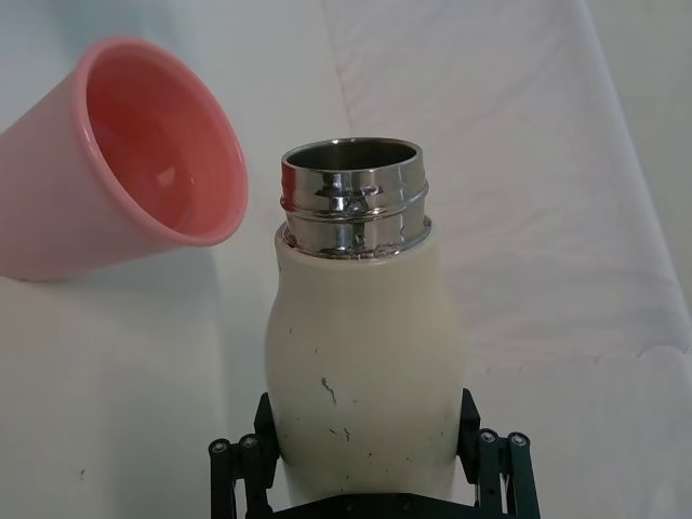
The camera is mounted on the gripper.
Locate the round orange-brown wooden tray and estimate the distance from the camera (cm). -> I'd need a view that shows the round orange-brown wooden tray, and this one doesn't.
Does the spot at column 152, row 60 sit beyond the 6 cm mark from the camera? (yes/no) -> yes
Estimate the distance from the camera to the thermos. Reply in plain English. -> The distance between the camera and the thermos comes out to 11.8 cm.
Is the distance from the camera to the spot at column 224, row 205 smaller than the distance from the camera to the spot at column 281, row 119? (yes/no) -> yes
